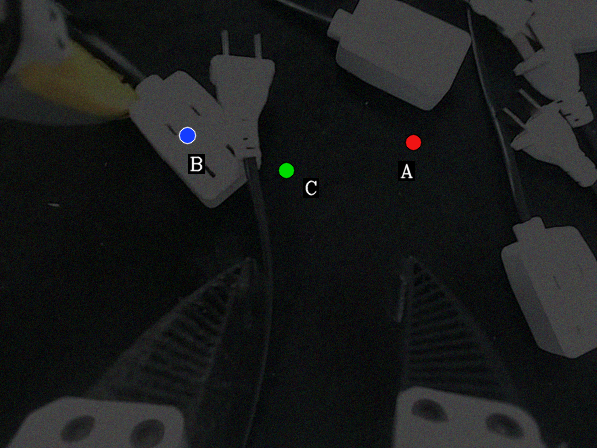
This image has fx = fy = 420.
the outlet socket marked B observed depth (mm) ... 164
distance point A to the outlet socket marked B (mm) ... 98
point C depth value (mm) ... 186
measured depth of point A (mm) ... 191
